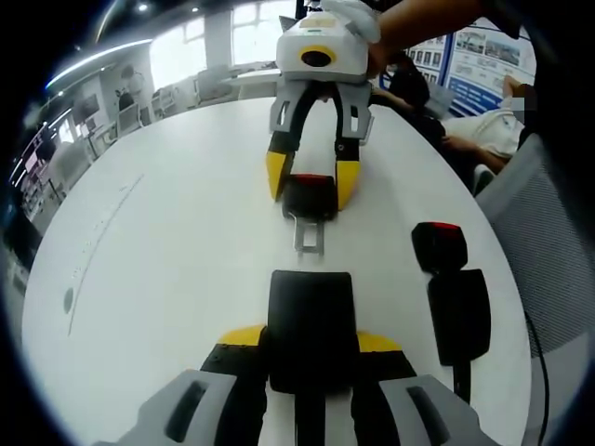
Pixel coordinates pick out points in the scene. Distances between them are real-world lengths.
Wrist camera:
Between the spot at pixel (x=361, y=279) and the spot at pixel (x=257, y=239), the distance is 0.094 m.
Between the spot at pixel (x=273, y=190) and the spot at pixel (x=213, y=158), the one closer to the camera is the spot at pixel (x=273, y=190).
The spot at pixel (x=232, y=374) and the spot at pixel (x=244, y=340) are 0.026 m apart.
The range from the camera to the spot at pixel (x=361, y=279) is 0.148 m.
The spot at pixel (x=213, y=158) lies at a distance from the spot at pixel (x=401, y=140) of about 0.349 m.
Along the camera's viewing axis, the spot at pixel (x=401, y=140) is 0.329 m out.
